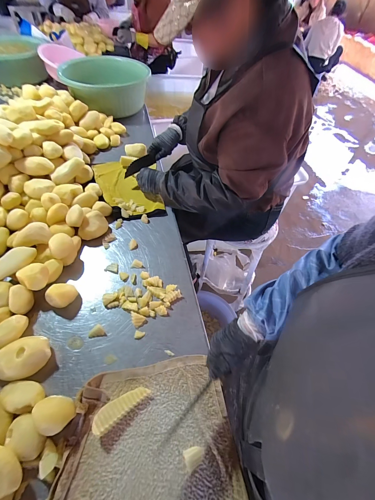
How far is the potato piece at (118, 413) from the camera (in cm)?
44.0
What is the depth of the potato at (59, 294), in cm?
57.1
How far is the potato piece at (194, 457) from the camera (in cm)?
41.2
